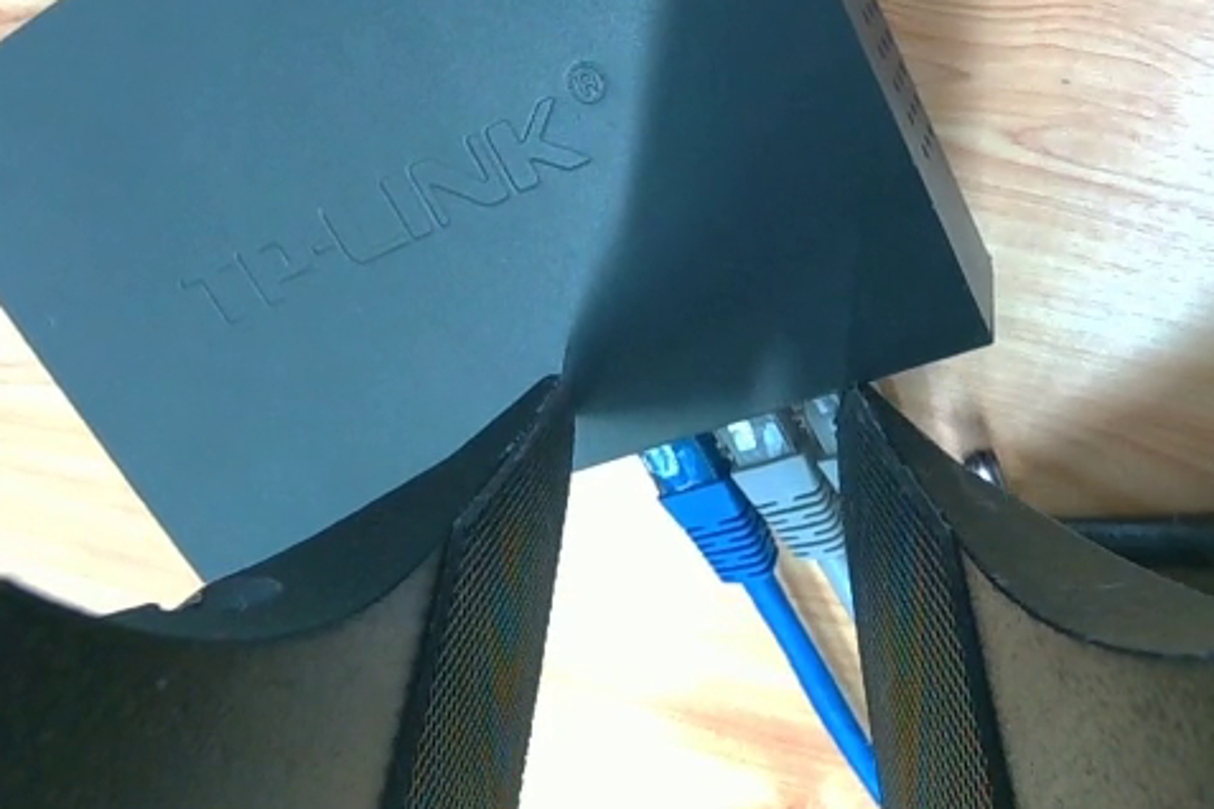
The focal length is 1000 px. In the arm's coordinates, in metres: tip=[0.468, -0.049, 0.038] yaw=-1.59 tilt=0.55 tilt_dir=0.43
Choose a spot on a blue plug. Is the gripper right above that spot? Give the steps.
Blue plug: pixel (701, 499)
Going straight down, the gripper lands at: (704, 400)
Offset right in the picture ≈ -0.002 m
Offset up in the picture ≈ -0.022 m
Picture right, in the arm's axes = (cos(yaw), sin(yaw)) = (cos(-1.59), sin(-1.59)) = (-0.019, -1.000)
Picture up, in the arm's axes = (-sin(yaw), cos(yaw)) = (1.000, -0.019)
Move = offset right × picture right + offset up × picture up = -0.002 × (-0.019, -1.000) + (-0.022) × (1.000, -0.019) = (-0.022, 0.002) m
Target = tip + move = (0.468, -0.049) + (-0.022, 0.002) = (0.446, -0.047) m
Length of the move = √((-0.022)² + 0.002²) = 0.022 m
Lined up (within 0.02 m)? 0.022 ≥ 0.02, so no
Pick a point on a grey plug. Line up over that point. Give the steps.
Grey plug: pixel (787, 482)
Going straight down, the gripper lands at: (704, 400)
Offset right in the picture ≈ 0.012 m
Offset up in the picture ≈ -0.017 m
Picture right, in the arm's axes = (cos(yaw), sin(yaw)) = (cos(-1.59), sin(-1.59)) = (-0.019, -1.000)
Picture up, in the arm's axes = (-sin(yaw), cos(yaw)) = (1.000, -0.019)
Move = offset right × picture right + offset up × picture up = 0.012 × (-0.019, -1.000) + (-0.017) × (1.000, -0.019) = (-0.017, -0.012) m
Target = tip + move = (0.468, -0.049) + (-0.017, -0.012) = (0.451, -0.061) m
Length of the move = √((-0.017)² + (-0.012)²) = 0.021 m
Lined up before the move (within 0.02 m)? 0.021 ≥ 0.02, so no
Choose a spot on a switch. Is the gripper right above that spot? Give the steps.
Switch: pixel (467, 131)
Going straight down, the gripper lands at: (704, 400)
Offset right in the picture ≈ -0.033 m
Offset up in the picture ≈ 0.040 m
Picture right, in the arm's axes = (cos(yaw), sin(yaw)) = (cos(-1.59), sin(-1.59)) = (-0.019, -1.000)
Picture up, in the arm's axes = (-sin(yaw), cos(yaw)) = (1.000, -0.019)
Move = offset right × picture right + offset up × picture up = -0.033 × (-0.019, -1.000) + 0.040 × (1.000, -0.019) = (0.041, 0.032) m
Target = tip + move = (0.468, -0.049) + (0.041, 0.032) = (0.509, -0.017) m
Length of the move = √(0.041² + 0.032²) = 0.052 m
Lined up (within 0.02 m)? 0.052 ≥ 0.02, so no
